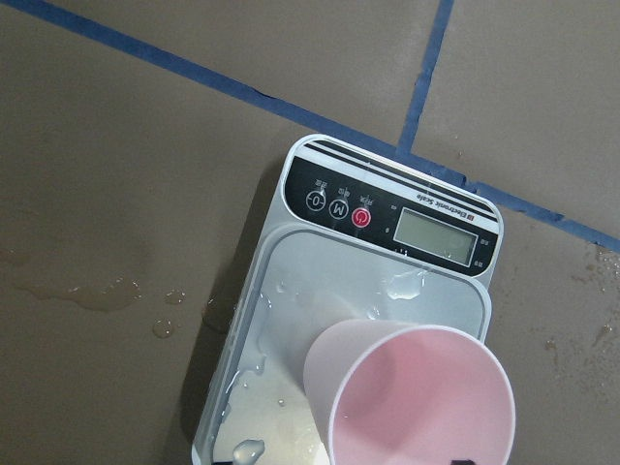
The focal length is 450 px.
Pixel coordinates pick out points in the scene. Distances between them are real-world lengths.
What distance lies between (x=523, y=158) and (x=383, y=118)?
4.24 inches

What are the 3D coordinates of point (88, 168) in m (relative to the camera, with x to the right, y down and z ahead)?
(-0.124, -0.037, 0.251)

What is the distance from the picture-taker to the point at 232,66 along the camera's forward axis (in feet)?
0.887

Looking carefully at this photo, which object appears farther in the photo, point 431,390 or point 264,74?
point 264,74

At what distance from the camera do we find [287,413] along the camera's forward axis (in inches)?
9.73

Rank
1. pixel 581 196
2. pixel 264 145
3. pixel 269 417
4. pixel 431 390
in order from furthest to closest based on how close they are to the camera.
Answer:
pixel 581 196 > pixel 264 145 > pixel 269 417 > pixel 431 390

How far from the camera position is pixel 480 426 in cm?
19.8

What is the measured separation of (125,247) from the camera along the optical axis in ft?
0.837

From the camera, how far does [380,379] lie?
0.249 metres

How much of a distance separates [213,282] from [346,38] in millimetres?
174

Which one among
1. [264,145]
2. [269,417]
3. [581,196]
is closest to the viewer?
[269,417]

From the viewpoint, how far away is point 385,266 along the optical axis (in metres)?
0.255

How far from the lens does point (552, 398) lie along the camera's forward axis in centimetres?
32.0

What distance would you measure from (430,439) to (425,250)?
0.352ft

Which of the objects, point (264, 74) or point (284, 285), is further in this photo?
point (264, 74)

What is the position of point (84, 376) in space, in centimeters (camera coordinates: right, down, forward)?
(-12.5, 7.8, 24.9)

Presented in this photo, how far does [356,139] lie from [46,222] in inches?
7.36

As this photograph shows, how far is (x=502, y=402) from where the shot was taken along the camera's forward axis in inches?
7.42

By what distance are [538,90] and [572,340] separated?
181 mm

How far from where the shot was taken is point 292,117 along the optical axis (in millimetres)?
279

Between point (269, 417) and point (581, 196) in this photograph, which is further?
point (581, 196)

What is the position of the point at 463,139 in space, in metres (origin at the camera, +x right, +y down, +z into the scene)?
(0.104, -0.065, 0.306)

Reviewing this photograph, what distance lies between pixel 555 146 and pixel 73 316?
0.334 m
